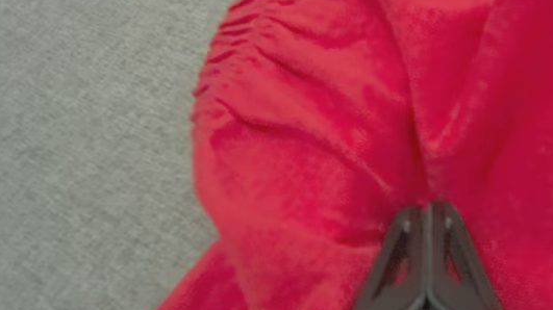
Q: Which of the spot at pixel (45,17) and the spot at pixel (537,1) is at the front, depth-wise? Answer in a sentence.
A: In the depth comparison of the spot at pixel (45,17) and the spot at pixel (537,1), the closer one is the spot at pixel (537,1).
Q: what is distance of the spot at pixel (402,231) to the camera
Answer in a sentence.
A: The spot at pixel (402,231) has a depth from the camera of 8.9 cm.
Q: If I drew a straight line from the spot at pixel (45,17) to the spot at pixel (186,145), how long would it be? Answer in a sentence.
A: The 3D distance between the spot at pixel (45,17) and the spot at pixel (186,145) comes to 9.5 cm.
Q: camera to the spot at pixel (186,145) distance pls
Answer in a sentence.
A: The depth at the spot at pixel (186,145) is 14.0 cm.
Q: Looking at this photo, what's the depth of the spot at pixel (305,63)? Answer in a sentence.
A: The z-distance from the camera to the spot at pixel (305,63) is 9.8 cm.
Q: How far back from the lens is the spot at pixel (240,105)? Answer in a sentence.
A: The spot at pixel (240,105) appears at a camera distance of 9.9 cm.
